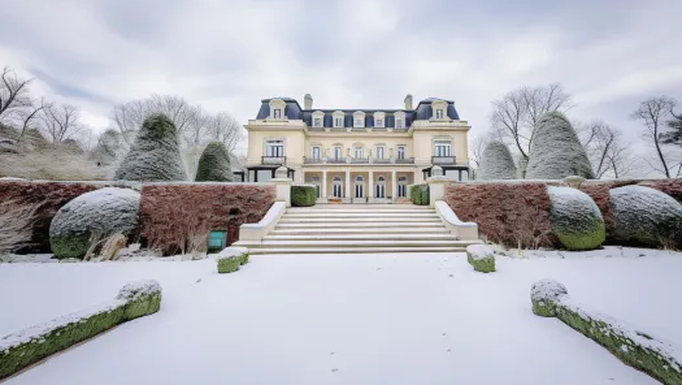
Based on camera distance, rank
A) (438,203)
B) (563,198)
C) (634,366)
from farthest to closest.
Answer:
(438,203), (563,198), (634,366)

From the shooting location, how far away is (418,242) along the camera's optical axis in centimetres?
711

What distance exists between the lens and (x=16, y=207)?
312 inches

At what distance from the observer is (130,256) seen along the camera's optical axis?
7352mm

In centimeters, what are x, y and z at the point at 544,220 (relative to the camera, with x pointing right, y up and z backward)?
(576, -79, -760)

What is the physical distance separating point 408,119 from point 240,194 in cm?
2355

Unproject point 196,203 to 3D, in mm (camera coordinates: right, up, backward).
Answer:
(-4278, -336, -8645)

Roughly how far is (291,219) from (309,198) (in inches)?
80.5

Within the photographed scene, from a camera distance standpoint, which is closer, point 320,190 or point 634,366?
point 634,366

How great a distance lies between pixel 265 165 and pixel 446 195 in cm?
1897

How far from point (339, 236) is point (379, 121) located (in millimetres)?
22867

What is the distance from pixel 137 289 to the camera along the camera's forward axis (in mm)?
3585

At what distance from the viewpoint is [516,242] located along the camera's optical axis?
311 inches

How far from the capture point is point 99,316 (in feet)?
10.1

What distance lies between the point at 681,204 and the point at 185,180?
17.1m

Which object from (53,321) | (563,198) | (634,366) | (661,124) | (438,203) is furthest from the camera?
(661,124)

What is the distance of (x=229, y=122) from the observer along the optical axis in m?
38.7

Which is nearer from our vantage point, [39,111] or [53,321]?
[53,321]

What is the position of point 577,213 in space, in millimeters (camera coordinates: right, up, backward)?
(6318, -572, -7156)

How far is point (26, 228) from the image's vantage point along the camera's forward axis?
7.97 m

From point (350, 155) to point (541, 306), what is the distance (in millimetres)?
24740

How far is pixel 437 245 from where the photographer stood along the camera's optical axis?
7032mm

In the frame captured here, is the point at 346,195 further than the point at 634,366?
Yes
